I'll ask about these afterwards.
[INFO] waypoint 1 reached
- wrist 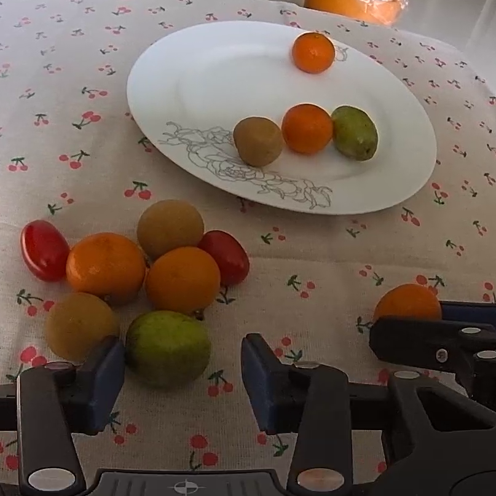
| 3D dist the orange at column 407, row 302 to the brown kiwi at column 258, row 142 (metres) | 0.11 |
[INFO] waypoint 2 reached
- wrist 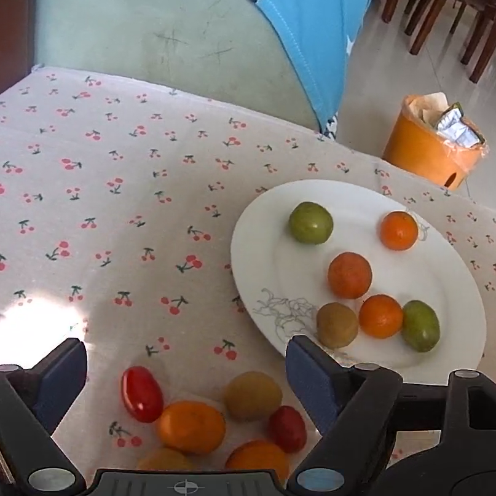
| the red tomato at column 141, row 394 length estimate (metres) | 0.03 |
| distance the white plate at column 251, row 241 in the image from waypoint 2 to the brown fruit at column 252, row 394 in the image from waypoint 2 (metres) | 0.12 |
